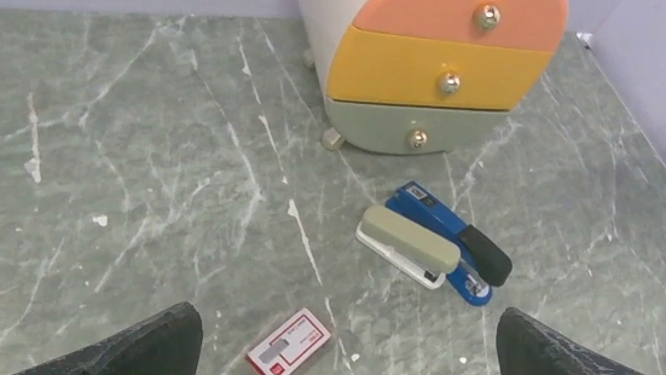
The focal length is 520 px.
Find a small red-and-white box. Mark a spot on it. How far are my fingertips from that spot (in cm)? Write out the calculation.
Where the fingertips would meet: pixel (345, 315), depth ≈ 14.9 cm
Small red-and-white box: pixel (284, 350), depth ≈ 44.8 cm
Forward = object depth - fingertip depth = 44.8 - 14.9 = 29.9 cm
Right of the fingertips ≈ -6.5 cm
Down from the fingertips ≈ 6.5 cm
Total distance = sqrt(forward^2 + right^2 + down^2) = sqrt(29.9^2 + (-6.5)^2 + 6.5^2) = 31.3 cm
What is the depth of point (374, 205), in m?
0.575
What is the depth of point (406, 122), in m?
0.548
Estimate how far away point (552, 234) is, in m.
0.646
